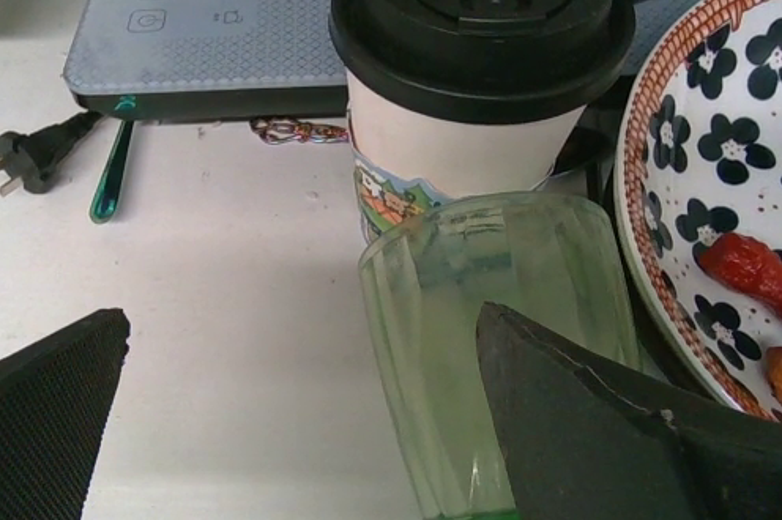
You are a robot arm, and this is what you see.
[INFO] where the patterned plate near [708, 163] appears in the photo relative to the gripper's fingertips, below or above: Above.
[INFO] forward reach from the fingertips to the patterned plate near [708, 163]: 83 mm.
